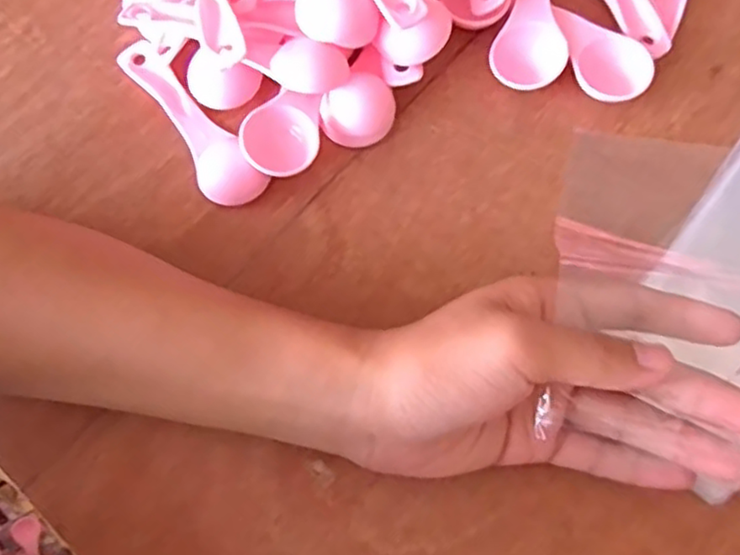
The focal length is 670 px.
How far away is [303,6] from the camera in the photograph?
0.318 metres

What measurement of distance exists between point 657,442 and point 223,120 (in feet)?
0.806

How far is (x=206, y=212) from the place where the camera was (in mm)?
325

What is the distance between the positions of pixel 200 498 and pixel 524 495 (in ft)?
0.449

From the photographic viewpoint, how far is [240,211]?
0.322 metres

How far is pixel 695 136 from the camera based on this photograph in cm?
34.0

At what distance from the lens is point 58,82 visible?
0.353 metres

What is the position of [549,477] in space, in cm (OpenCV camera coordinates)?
(7.5, 8.4, 28.6)

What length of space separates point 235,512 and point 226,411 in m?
0.054

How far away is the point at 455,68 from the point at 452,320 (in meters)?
0.166

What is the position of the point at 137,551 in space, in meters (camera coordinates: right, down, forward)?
(-0.098, 0.115, 0.274)

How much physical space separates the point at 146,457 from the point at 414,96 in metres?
0.216

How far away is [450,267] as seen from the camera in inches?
12.45

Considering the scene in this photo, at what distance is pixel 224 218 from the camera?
0.322m

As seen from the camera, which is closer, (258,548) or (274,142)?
(258,548)

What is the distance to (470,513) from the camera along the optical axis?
0.281m

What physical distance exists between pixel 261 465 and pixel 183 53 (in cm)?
20.2

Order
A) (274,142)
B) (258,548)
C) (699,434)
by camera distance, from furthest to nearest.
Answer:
(274,142)
(258,548)
(699,434)

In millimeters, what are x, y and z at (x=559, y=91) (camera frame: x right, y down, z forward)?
(94, -93, 345)

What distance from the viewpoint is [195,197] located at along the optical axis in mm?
325

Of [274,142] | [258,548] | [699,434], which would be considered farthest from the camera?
[274,142]

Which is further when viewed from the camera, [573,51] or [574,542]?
[573,51]

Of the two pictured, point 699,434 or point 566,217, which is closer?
point 699,434
